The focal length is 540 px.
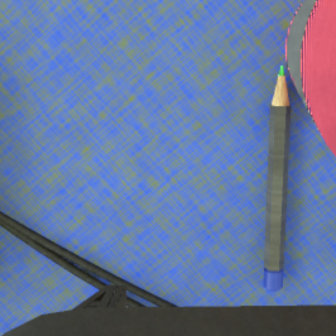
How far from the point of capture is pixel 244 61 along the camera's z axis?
0.233m

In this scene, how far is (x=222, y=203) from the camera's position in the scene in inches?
9.86

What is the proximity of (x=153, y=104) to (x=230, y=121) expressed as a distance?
36mm

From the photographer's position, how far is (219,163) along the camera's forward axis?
0.807ft

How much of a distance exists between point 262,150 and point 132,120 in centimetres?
6.1

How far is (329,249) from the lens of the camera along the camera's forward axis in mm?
247

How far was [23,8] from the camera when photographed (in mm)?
245

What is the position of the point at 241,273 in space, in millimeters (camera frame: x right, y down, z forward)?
(36, 51, 257)

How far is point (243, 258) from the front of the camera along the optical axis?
25.5 cm

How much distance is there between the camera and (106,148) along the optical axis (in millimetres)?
254

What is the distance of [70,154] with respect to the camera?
0.846 ft

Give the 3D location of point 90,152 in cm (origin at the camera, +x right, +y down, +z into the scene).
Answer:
(-3.5, -0.7, 25.6)

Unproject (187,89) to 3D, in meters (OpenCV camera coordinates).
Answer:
(0.009, -0.035, 0.240)

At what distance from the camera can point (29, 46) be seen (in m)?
0.249

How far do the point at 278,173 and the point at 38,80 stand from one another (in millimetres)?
116
